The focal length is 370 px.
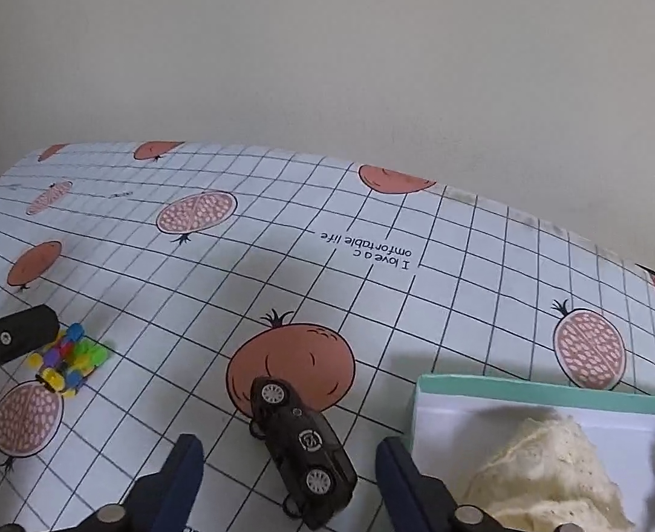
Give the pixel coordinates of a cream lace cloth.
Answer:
(543, 475)

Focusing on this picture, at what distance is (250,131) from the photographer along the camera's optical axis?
0.416 metres

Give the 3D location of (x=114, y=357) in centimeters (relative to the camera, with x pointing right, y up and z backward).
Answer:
(-13.4, -5.3, -20.2)

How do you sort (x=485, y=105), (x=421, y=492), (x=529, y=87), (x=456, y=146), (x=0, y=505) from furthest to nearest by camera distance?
(x=456, y=146), (x=485, y=105), (x=529, y=87), (x=0, y=505), (x=421, y=492)

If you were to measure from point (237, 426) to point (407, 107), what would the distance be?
308 mm

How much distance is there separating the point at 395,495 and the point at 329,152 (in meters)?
0.361

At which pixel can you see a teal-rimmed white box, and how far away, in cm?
(562, 396), 15.0 cm

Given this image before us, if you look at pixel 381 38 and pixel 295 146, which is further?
pixel 295 146

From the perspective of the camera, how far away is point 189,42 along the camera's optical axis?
0.375 metres

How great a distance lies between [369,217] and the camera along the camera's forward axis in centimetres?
28.6

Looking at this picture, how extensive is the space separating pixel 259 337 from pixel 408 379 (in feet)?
0.290

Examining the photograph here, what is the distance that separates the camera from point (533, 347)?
200mm

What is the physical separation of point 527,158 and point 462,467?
280 mm

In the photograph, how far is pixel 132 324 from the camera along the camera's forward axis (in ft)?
0.723

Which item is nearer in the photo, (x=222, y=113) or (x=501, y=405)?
(x=501, y=405)

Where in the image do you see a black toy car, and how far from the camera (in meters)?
[301,457], 0.132 meters

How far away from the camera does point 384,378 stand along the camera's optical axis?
0.189m

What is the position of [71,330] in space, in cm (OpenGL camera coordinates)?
(-14.7, -3.1, -17.6)

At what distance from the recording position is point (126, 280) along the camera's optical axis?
0.252 m

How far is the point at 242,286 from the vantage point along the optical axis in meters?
0.239
